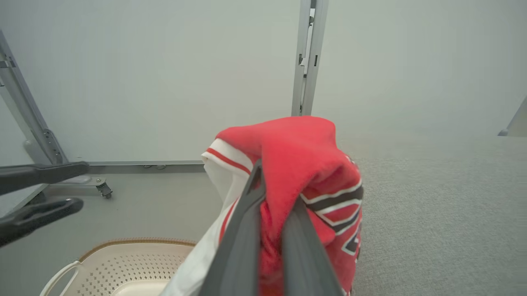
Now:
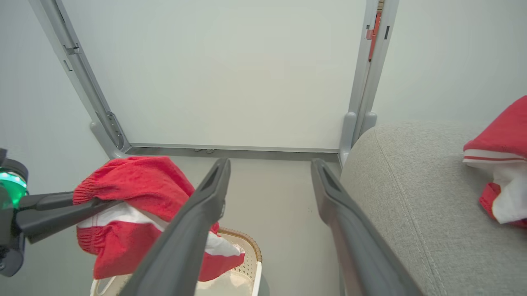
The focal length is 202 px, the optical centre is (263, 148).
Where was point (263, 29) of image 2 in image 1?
[211, 52]
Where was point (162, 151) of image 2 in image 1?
[106, 169]
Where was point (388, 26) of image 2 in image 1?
[316, 55]
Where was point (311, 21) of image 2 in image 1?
[253, 48]
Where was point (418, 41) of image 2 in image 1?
[340, 68]
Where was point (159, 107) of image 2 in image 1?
[104, 124]
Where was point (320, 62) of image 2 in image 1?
[263, 83]
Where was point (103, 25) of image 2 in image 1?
[43, 39]
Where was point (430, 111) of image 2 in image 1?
[354, 124]
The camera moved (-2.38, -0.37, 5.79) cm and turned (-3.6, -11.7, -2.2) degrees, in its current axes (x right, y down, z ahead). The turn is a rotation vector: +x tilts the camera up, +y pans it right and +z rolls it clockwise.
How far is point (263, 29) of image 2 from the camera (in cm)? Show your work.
In image 1: (211, 52)
Lens distortion: small
With the camera's turn undone = (211, 52) rotated by (3.6, 11.7, 2.2) degrees = (256, 38)
Parallax in y = 38 − 29 = 9 px, too small to triangulate
Depth ≈ 59.5 cm
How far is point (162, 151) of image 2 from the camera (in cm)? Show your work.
In image 1: (106, 169)
Lens distortion: small
With the camera's turn undone = (106, 169) rotated by (3.6, 11.7, 2.2) degrees = (164, 150)
Parallax in x = 164 − 162 = 2 px, too small to triangulate
Depth ≈ 97.6 cm
